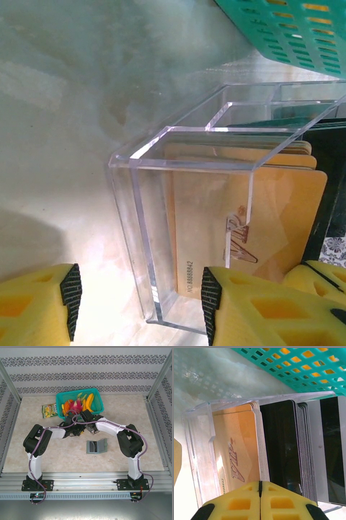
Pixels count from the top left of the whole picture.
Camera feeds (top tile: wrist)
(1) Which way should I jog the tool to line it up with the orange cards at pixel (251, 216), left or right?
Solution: My answer: right.
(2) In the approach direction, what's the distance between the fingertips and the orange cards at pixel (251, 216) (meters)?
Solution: The orange cards at pixel (251, 216) is 0.023 m ahead.
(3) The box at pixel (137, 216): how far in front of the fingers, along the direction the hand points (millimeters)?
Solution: Roughly 35 mm ahead of the tips.
